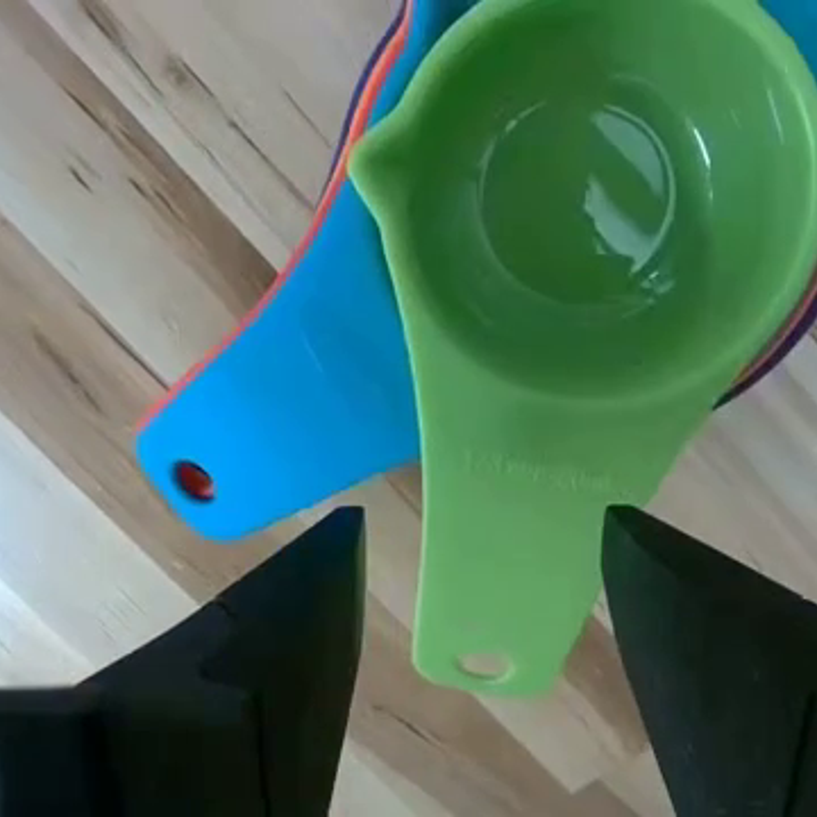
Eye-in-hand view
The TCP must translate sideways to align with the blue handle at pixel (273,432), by 1.5 inches left.
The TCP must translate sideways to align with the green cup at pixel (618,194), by 0.8 inches right.
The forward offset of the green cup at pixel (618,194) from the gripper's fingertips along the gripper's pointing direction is 0.9 inches.
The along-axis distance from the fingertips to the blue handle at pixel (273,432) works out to 1.0 inches.
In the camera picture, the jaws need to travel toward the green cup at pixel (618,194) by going up.
